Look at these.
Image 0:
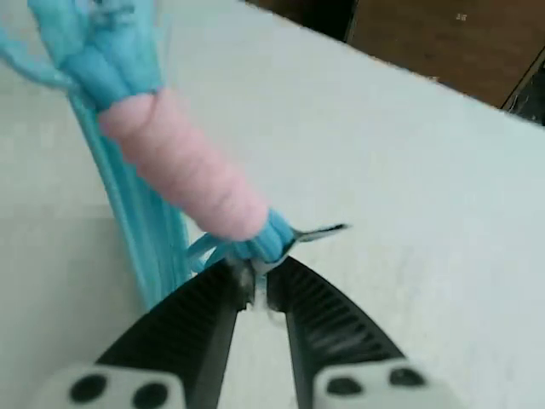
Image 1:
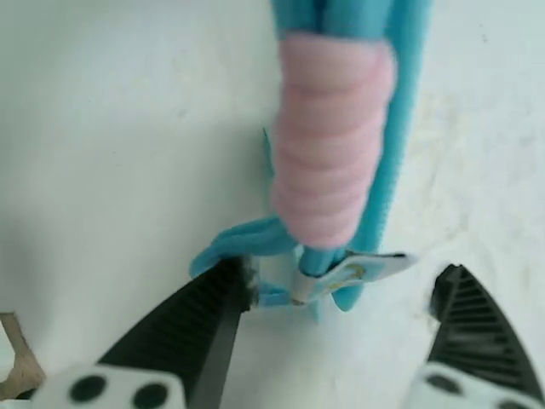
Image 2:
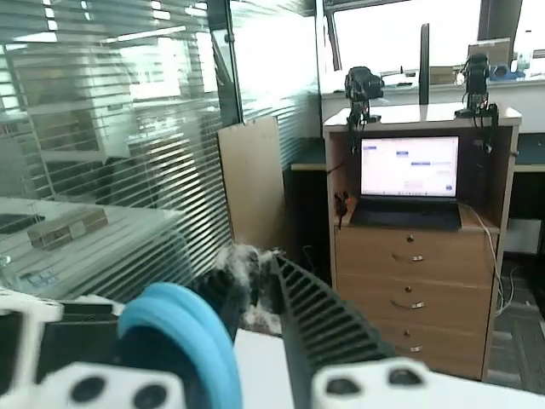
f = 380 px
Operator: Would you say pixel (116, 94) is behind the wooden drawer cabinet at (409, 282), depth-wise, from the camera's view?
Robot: Nope.
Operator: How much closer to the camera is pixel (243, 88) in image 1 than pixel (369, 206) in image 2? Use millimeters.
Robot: 1168
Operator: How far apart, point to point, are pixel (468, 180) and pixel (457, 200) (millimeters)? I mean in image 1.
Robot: 13
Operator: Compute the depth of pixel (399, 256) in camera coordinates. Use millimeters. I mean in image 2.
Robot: 1283
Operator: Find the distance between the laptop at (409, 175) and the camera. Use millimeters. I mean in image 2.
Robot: 1394
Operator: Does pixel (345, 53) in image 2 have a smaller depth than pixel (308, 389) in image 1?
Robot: Nope.
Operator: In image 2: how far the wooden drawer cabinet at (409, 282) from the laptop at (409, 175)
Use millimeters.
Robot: 383
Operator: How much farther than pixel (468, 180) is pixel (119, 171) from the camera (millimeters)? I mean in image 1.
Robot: 39
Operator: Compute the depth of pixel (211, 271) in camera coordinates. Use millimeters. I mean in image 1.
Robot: 118
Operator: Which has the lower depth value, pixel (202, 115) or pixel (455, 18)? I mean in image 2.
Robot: pixel (202, 115)
